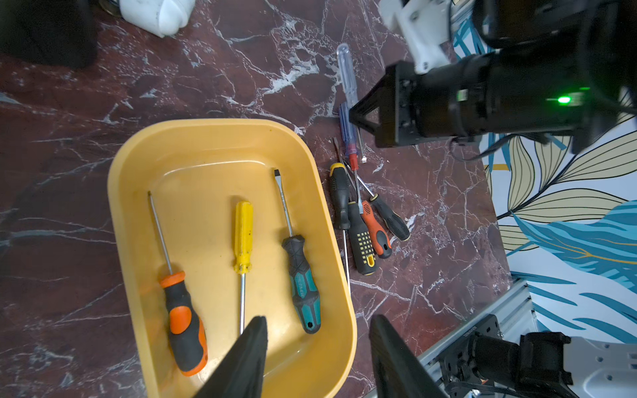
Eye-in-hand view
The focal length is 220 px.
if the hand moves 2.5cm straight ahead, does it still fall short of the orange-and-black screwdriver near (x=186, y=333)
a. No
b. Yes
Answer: b.
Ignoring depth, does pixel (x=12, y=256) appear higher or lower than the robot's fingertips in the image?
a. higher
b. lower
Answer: a.
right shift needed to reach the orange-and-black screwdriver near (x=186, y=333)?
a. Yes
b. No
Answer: b.
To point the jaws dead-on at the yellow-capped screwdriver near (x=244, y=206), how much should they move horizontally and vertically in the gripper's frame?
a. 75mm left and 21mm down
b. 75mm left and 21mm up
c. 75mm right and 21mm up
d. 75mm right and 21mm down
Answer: a.
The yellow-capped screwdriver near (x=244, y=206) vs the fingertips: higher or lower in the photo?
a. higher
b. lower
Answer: a.
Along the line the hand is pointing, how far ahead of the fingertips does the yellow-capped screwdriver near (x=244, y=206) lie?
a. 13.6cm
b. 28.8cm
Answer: a.
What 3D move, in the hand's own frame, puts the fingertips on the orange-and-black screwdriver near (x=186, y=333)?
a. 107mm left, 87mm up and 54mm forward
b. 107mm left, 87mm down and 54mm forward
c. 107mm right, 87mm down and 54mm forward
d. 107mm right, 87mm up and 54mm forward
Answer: b.
